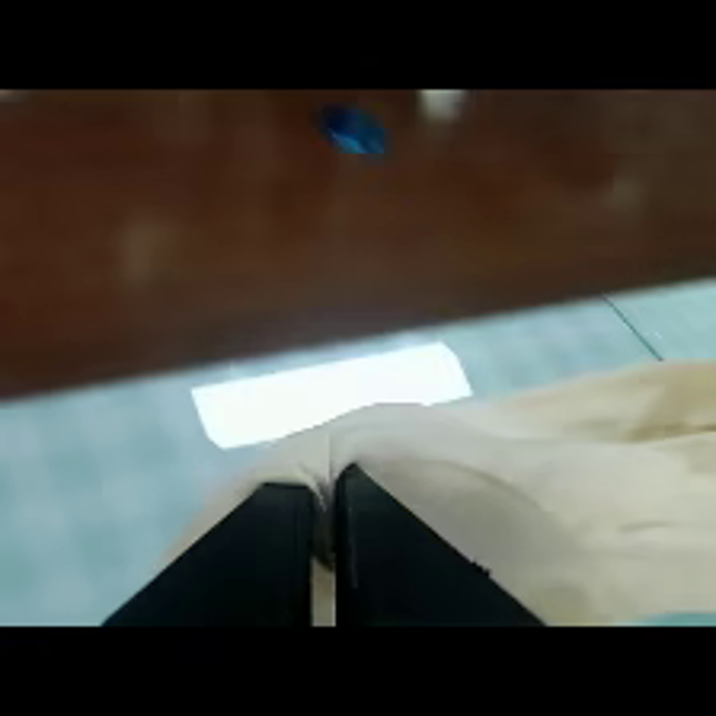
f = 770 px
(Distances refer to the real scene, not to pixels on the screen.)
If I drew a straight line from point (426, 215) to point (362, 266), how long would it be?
6.8 in
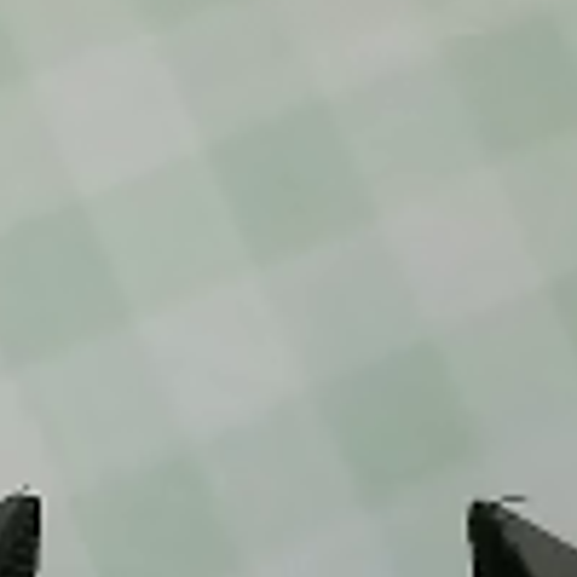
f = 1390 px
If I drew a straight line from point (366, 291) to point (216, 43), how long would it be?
3.4 in
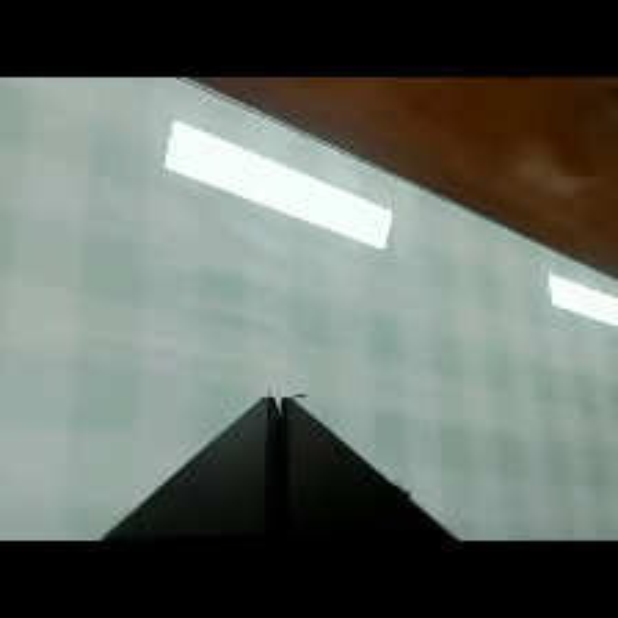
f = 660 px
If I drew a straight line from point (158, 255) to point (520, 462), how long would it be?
15.1 in
